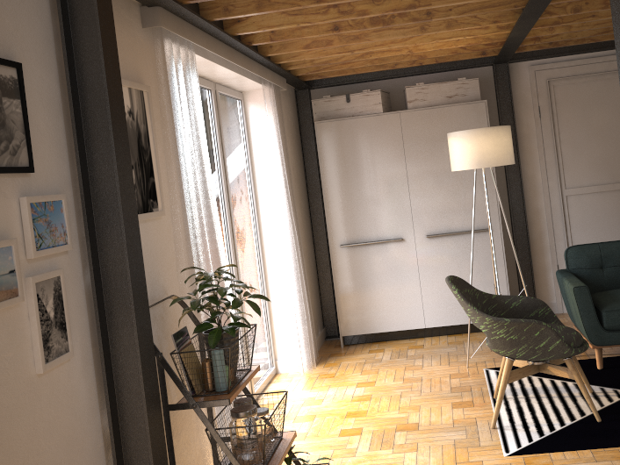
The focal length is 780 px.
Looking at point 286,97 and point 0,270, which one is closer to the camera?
point 0,270

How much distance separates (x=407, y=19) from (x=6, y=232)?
10.1 feet

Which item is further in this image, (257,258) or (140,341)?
(257,258)

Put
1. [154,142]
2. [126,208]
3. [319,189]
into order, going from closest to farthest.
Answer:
[126,208]
[154,142]
[319,189]

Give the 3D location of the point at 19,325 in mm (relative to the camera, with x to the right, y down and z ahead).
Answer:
(-822, 263, 2292)

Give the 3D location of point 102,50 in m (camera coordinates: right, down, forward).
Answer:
(-0.69, -0.61, 2.60)

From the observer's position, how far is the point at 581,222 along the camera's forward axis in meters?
7.03

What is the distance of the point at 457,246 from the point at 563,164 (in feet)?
4.39

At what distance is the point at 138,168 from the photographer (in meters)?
3.22

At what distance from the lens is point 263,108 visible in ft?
20.2

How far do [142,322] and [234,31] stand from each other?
7.36 feet

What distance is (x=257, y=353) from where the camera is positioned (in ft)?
19.1

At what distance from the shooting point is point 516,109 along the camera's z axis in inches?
277

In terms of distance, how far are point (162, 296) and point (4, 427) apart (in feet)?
4.14

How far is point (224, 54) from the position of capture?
449 centimetres

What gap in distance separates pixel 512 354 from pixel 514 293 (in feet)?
9.77

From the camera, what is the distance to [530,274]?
7072 millimetres

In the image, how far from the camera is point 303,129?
729 centimetres

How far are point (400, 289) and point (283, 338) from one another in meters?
1.17

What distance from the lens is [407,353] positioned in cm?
639

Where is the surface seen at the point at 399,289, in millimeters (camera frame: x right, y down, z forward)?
(777, 499, 6785)

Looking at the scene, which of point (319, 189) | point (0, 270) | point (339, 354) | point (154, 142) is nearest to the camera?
point (0, 270)
